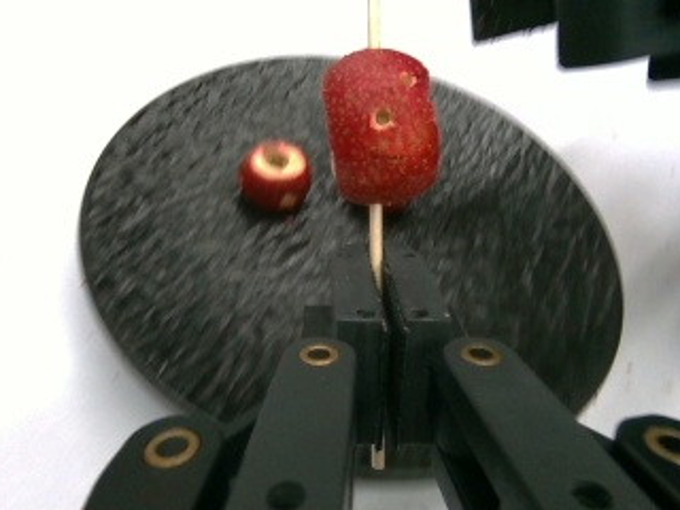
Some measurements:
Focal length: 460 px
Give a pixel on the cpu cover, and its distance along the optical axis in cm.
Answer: The camera can't see the cpu cover from here.
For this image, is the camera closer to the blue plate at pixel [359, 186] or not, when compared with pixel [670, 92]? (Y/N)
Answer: I don't see any blue plate in this image.
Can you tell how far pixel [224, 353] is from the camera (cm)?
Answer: The depth is 14.1 cm.
